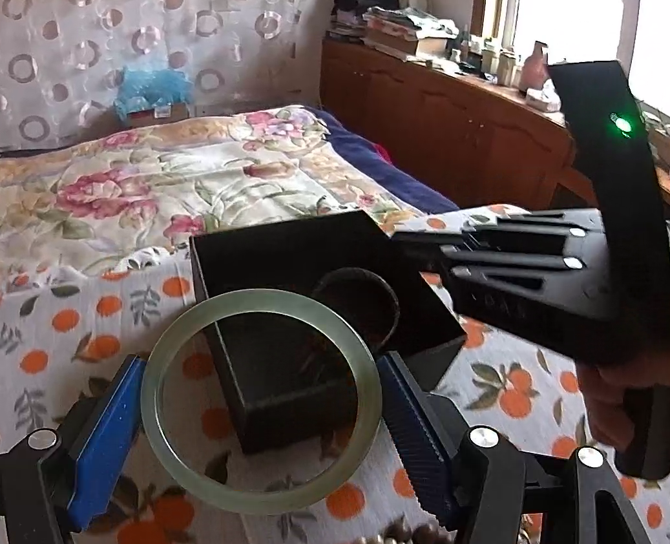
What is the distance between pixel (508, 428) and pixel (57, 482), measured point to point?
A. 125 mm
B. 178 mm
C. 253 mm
C.
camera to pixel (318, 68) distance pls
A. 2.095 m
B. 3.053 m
A.
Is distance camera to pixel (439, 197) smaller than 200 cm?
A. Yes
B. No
A.
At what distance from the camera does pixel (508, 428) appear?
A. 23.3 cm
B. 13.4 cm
A.
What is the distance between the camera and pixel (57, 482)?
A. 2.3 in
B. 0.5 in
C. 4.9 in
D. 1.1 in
A.
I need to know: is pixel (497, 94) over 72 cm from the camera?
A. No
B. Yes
B.
